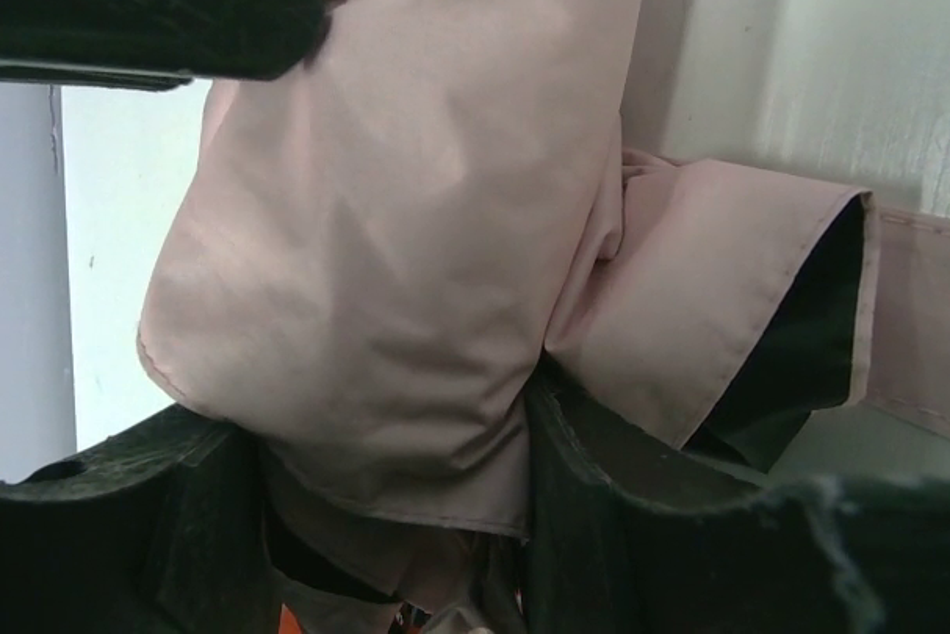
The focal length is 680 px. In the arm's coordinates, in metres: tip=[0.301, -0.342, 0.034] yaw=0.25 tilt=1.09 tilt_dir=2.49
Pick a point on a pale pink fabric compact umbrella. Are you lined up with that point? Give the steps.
Pale pink fabric compact umbrella: at (385, 243)
Going straight down, the gripper lands at: (499, 325)
Error right in the image ~ 0.040 m, after correcting for the viewing angle (in raw pixels, the point is left of the landing spot)
Error up in the image ~ 0.026 m
Image right, in the arm's axes = (cos(yaw), sin(yaw)) = (cos(0.25), sin(0.25)) = (0.969, 0.247)
Image up, in the arm's axes = (-sin(yaw), cos(yaw)) = (-0.247, 0.969)
Move = error right * image right + error up * image up = 0.040 * (0.969, 0.247) + 0.026 * (-0.247, 0.969) = (0.032, 0.035) m
Target = tip + move = (0.301, -0.342) + (0.032, 0.035) = (0.333, -0.307) m
Length of the move = sqrt(0.032**2 + 0.035**2) = 0.047 m
Lined up (within 0.02 m)? 0.047 >= 0.02, so no
